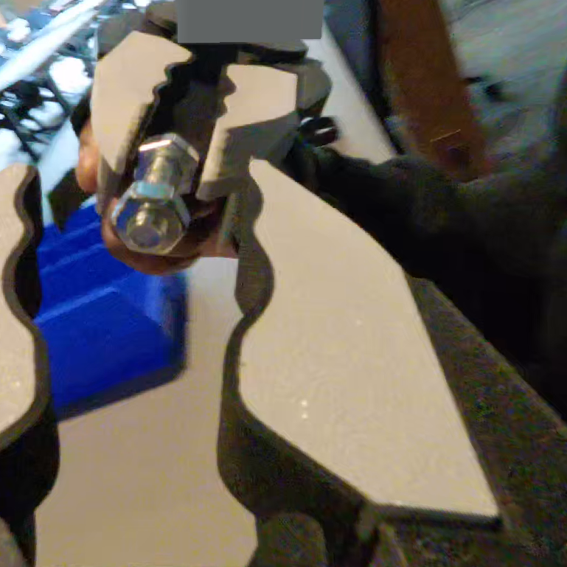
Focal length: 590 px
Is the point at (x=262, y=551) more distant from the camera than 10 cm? nope
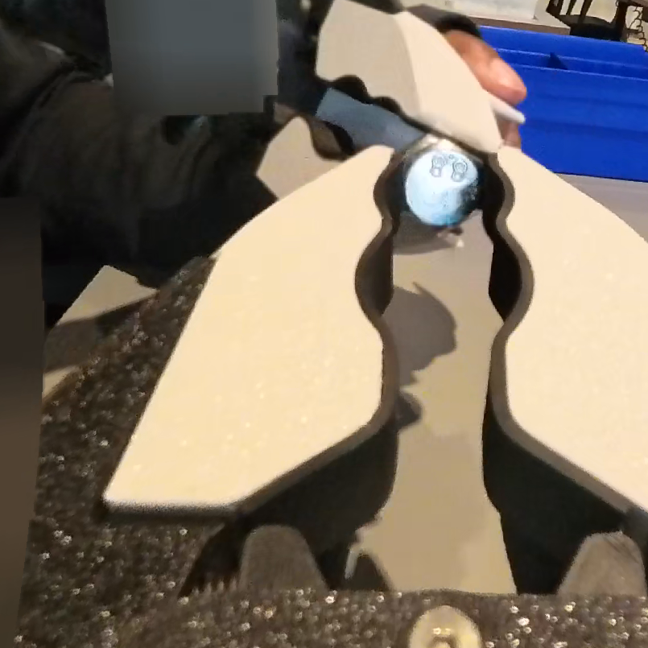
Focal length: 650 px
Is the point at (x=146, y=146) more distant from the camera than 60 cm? nope
